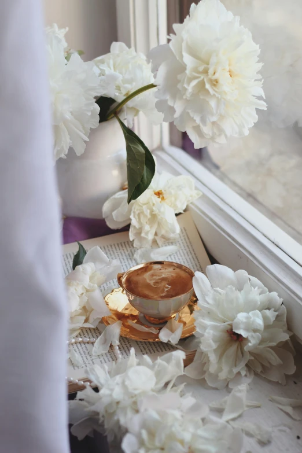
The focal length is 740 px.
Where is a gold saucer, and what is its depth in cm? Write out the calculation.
Position in the image: (133, 316)
Edge pixels: (103, 317), (194, 324)
Size in pixels = √((194 - 103)² + (324 - 317)²) = 91 px
Physical size ≈ 12.5 cm
Depth = focal length × physical size / size in pixels = 740 × 12.5 / 91 = 101.6 cm
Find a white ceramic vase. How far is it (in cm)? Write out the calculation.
Position in the image: (93, 172)
Edge pixels: (70, 216), (117, 122)
Size in pixels = √((117 - 70)² + (216 - 122)²) = 105 px
Physical size ≈ 16.6 cm
Depth = focal length × physical size / size in pixels = 740 × 16.6 / 105 = 117.0 cm
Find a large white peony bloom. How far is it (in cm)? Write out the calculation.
Position in the image: (70, 96)
Edge pixels: (63, 30), (77, 155)
Size in pixels = √((77 - 63)² + (155 - 30)²) = 126 px
Physical size ≈ 16.7 cm
Depth = focal length × physical size / size in pixels = 740 × 16.7 / 126 = 98.1 cm
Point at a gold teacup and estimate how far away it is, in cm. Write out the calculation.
Position in the image: (157, 303)
Edge pixels: (120, 286), (192, 290)
Size in pixels = √((192 - 120)² + (290 - 286)²) = 72 px
Physical size ≈ 9.5 cm
Depth = focal length × physical size / size in pixels = 740 × 9.5 / 72 = 97.6 cm
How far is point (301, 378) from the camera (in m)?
0.922
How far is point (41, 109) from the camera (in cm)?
67.9
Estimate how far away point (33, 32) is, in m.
0.672
